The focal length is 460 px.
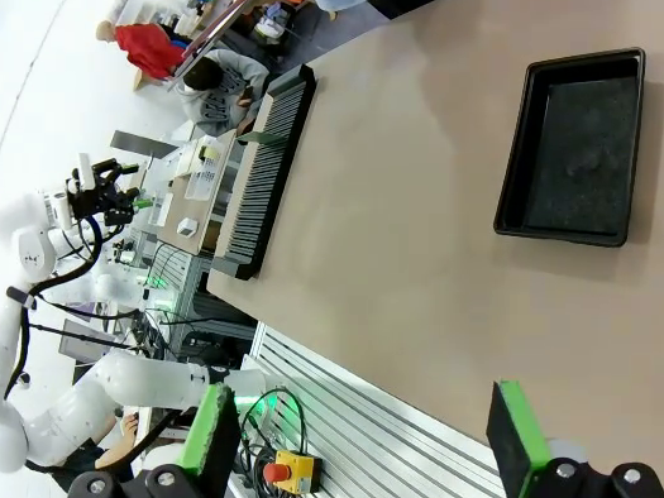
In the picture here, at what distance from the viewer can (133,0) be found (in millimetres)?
4082

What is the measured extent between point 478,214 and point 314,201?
15.23 inches

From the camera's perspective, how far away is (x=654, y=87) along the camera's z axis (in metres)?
0.323

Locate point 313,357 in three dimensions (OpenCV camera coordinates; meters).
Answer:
(-0.041, 0.230, 0.951)

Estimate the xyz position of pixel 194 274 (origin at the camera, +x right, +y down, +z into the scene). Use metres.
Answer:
(-0.648, 0.119, 2.064)

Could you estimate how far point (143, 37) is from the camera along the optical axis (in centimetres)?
302.8

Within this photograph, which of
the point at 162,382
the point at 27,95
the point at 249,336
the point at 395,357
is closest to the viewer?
the point at 395,357

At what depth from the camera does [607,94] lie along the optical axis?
356 millimetres

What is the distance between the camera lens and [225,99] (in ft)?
8.464

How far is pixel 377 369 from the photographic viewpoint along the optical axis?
55.2 cm

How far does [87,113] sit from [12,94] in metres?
0.885

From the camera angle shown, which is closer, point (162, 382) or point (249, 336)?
point (162, 382)

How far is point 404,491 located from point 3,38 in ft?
17.000

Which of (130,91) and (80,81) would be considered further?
(130,91)

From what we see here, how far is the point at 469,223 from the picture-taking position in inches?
19.16

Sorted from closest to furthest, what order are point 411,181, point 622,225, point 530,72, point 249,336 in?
point 622,225 → point 530,72 → point 411,181 → point 249,336

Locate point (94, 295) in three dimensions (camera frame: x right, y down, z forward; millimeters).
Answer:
(-1089, 203, 1876)

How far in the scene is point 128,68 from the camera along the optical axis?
4203 mm

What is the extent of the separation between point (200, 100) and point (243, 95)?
0.822 feet

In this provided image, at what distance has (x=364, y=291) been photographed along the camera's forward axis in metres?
0.614

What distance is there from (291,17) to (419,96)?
4.050m

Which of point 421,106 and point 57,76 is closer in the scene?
point 421,106

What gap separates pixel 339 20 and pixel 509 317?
3.444 m
